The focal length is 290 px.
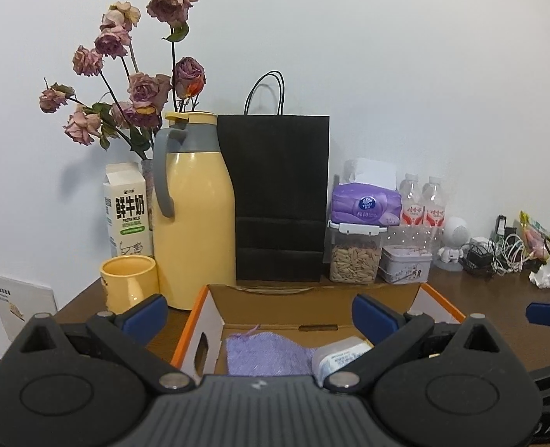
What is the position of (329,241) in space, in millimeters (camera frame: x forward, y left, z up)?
(594, -114, -38)

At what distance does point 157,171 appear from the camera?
1.179 feet

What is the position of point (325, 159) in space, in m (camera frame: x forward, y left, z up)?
(0.528, -0.094, 0.119)

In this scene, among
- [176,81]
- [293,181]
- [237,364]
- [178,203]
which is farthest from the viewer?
[293,181]

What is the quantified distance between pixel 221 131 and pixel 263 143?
8.5cm

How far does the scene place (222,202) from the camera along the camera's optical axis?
0.441 metres

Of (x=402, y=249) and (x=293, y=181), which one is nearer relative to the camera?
(x=293, y=181)

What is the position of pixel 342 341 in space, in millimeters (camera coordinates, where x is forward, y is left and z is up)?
(301, -77, -132)

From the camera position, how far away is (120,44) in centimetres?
35.4

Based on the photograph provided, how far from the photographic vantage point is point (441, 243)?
65.8 cm

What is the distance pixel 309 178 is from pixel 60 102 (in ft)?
1.781

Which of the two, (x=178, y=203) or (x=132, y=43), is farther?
(x=132, y=43)

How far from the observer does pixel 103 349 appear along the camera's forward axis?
7.0cm

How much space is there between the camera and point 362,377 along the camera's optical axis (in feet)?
0.201

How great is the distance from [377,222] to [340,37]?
1.441 feet

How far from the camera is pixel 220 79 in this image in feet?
1.964

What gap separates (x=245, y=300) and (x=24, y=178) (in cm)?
82.1

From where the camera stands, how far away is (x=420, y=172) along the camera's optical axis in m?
0.644

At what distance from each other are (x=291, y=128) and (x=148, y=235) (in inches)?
13.58

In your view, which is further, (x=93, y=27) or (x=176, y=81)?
(x=93, y=27)

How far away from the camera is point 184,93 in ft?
1.325

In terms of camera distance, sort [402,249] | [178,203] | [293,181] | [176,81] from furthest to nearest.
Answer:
[402,249], [293,181], [176,81], [178,203]

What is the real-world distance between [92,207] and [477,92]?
1.101 m
